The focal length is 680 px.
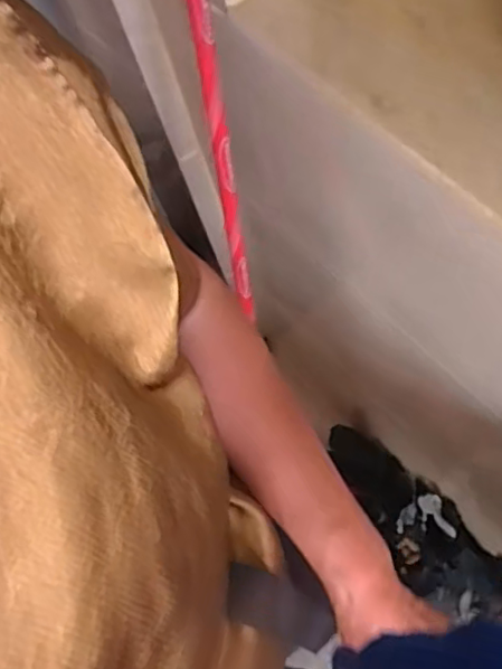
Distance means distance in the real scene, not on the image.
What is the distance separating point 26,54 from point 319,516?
0.28 meters

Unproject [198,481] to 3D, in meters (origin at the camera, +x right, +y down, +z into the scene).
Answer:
(-0.021, 0.063, 0.291)

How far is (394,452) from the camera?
3.822 feet

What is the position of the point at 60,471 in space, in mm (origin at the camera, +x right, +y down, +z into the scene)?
(-57, 43, 220)

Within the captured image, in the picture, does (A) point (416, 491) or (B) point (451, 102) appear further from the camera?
(A) point (416, 491)

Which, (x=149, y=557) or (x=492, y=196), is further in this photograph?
(x=492, y=196)

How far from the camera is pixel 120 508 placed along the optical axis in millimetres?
238

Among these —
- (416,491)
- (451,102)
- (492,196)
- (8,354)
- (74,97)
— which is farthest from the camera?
(416,491)

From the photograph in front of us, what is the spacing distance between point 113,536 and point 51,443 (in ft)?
0.13

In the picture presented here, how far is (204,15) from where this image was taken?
664 mm

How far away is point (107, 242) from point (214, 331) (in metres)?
0.14

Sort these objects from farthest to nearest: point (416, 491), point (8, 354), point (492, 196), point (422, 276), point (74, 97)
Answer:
point (416, 491)
point (422, 276)
point (492, 196)
point (74, 97)
point (8, 354)

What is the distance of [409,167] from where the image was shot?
1.897 ft

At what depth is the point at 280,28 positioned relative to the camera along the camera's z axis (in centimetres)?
64.7

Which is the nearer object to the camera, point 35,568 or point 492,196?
point 35,568

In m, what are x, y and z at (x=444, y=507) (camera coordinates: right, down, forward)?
(0.321, 0.286, 1.063)

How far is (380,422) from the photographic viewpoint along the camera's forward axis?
1.12 metres

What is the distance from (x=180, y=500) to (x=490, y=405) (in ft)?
1.81

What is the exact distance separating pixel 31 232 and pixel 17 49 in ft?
0.18

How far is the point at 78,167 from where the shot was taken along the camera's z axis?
9.98 inches

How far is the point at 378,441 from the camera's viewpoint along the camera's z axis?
118.1 cm

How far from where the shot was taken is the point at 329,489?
411mm

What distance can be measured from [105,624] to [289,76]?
1.834ft
